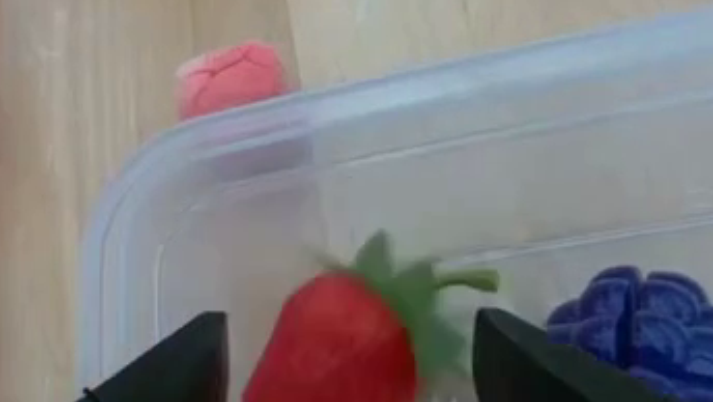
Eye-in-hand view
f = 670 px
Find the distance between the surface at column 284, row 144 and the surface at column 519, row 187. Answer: ~0.068 metres
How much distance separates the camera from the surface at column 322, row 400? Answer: ~0.124 metres
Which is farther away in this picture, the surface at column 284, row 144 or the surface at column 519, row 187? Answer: The surface at column 519, row 187
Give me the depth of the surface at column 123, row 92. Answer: ~0.186 metres
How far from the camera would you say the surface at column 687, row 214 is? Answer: ~0.160 metres
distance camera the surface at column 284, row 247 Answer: ~0.165 metres
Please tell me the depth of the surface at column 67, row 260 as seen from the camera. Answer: ~0.169 metres
